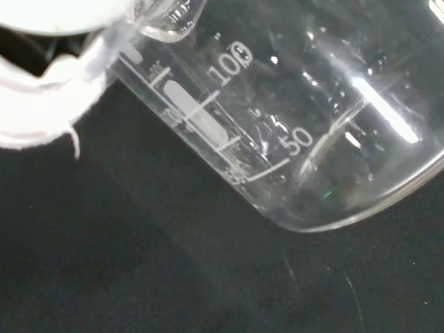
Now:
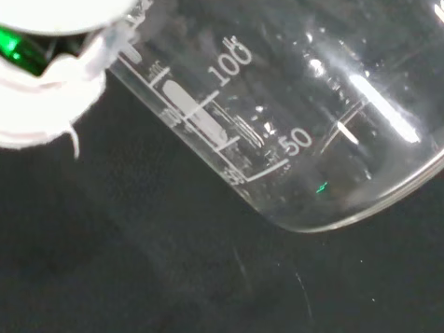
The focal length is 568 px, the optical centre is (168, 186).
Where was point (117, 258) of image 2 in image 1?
[163, 264]
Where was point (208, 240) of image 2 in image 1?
[255, 243]
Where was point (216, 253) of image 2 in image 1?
[264, 257]
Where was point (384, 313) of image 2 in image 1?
[437, 317]
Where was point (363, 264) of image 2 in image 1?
[415, 266]
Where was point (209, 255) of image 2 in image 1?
[257, 259]
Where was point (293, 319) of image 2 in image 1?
[344, 324]
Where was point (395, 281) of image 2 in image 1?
out of view
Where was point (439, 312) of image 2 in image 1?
out of view
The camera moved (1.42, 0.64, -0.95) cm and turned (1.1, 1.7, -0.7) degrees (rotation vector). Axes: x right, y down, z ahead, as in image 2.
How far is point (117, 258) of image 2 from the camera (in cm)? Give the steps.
In image 1: (163, 264)
Lens distortion: small
With the camera's turn undone = (163, 264) rotated by (-1.1, -1.7, 0.7) degrees = (145, 275)
Parallax in x = 145 − 117 = 28 px
Pixels from centre = 145 − 168 = -23 px
Depth = (focal length × move right − pixels from centre × move ahead) ÷ parallax = (568 × 1.42 − (-23) × (-0.95)) ÷ 28 = (806.56 − 21.85) ÷ 28 = 784.71 ÷ 28 = 28.0 cm
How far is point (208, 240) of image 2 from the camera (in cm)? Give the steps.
In image 1: (255, 243)
Lens distortion: small
With the camera's turn undone = (255, 243) rotated by (-1.1, -1.7, 0.7) degrees = (237, 255)
Parallax in x = 237 − 208 = 29 px
Pixels from centre = 237 − 168 = 69 px
Depth = (focal length × move right − pixels from centre × move ahead) ÷ parallax = (568 × 1.42 − 69 × (-0.95)) ÷ 29 = (806.56 − (-65.55)) ÷ 29 = 872.11 ÷ 29 = 30.1 cm
